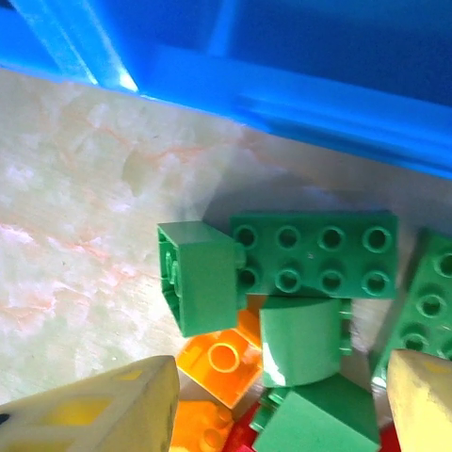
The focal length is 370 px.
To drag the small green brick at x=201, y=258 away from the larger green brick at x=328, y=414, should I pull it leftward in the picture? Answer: yes
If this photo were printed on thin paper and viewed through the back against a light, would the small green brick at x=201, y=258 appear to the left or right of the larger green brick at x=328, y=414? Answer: right
